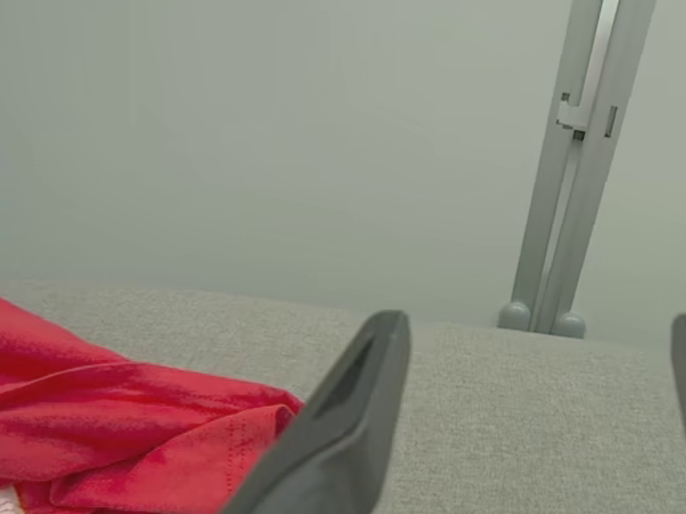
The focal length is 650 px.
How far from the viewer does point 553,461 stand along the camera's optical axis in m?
0.33

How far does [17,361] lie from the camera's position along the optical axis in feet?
1.05

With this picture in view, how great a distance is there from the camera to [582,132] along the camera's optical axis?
0.71 metres

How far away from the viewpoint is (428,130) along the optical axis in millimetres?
735

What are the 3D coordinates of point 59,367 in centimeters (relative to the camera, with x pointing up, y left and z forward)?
(-4.9, 12.1, 32.2)

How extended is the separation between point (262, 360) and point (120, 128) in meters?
0.45

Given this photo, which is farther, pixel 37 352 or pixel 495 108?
pixel 495 108

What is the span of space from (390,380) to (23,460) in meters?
0.23

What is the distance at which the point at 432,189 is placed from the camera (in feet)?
2.49

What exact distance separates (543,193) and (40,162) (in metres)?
0.55

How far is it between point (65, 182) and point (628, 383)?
65.0 centimetres

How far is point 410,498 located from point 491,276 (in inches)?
20.44

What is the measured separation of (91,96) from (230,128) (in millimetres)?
140

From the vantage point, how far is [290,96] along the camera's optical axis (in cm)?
74.1

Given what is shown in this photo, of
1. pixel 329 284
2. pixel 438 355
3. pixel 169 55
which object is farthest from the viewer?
pixel 329 284

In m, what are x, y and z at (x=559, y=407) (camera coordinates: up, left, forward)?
(-0.093, -0.131, 0.380)

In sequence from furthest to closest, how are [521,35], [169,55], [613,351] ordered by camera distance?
[169,55], [521,35], [613,351]

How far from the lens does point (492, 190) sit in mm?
751

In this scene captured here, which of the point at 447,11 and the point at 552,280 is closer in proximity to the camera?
the point at 447,11

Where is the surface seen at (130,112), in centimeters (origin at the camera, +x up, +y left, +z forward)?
(15.1, 21.4, 77.1)

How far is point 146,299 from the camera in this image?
0.49 m

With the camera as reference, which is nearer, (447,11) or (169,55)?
(447,11)

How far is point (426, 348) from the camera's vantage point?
446mm
